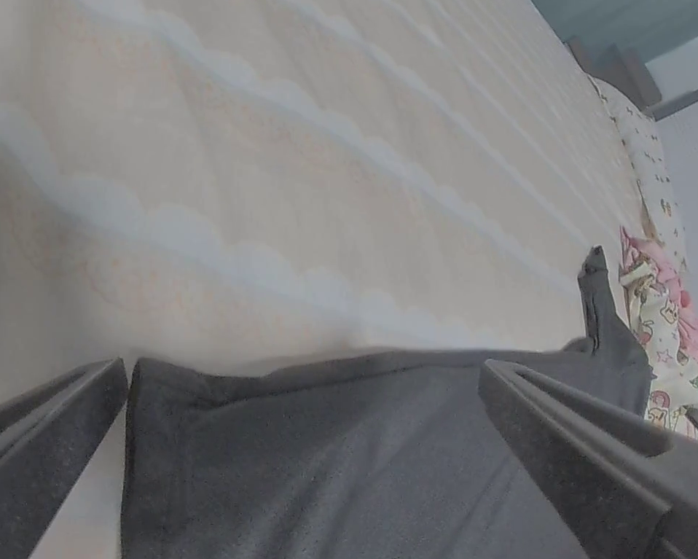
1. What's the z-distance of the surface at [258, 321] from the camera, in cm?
Maybe 12.4 cm.
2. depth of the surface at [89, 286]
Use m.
0.090 m or so.
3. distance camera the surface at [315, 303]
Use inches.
That's 5.6 in.
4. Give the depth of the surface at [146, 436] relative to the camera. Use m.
Around 0.090 m.
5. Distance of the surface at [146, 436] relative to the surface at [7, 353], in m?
That's roughly 0.041 m.
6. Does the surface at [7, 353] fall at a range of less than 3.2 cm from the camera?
Nope
